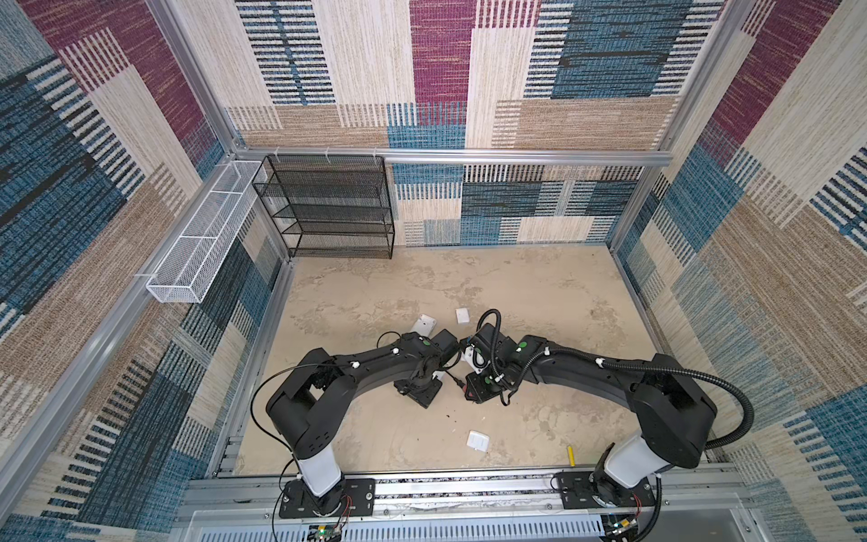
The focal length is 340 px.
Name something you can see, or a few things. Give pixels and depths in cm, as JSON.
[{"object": "black mesh shelf rack", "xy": [323, 207], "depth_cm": 112.5}]
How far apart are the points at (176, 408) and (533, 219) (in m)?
1.13
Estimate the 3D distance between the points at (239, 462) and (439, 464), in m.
0.47
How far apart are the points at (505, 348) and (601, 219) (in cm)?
75.6
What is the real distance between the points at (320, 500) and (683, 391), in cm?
62.9
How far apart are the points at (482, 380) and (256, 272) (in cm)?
78.7
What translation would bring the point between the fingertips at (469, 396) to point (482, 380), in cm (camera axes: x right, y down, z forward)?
2.1, -6.5, -9.2
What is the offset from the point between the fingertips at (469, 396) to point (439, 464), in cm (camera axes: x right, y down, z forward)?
-7.5, 14.1, -5.3
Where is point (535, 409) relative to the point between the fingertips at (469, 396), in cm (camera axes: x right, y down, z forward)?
17.0, 4.2, 2.5
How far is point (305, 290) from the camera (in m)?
1.13
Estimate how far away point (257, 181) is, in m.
0.88
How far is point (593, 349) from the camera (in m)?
0.98
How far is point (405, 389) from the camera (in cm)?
79.7
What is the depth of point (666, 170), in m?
0.99
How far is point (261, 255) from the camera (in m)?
1.11
